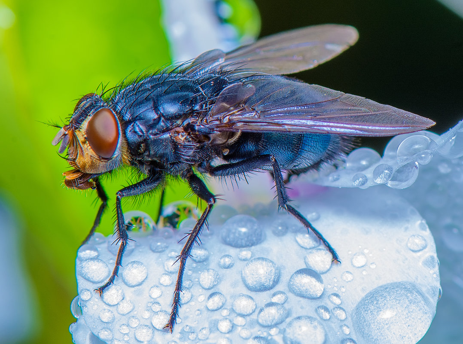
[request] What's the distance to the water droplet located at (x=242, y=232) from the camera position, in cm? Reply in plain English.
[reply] Around 2.5 centimeters.
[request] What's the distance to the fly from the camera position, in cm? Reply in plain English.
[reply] Around 2.7 centimeters.
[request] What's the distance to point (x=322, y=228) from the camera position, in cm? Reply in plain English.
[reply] Around 2.5 centimeters.
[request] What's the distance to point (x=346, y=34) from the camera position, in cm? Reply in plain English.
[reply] Around 3.2 centimeters.
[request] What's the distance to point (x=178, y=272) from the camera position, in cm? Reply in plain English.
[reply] Around 2.4 centimeters.
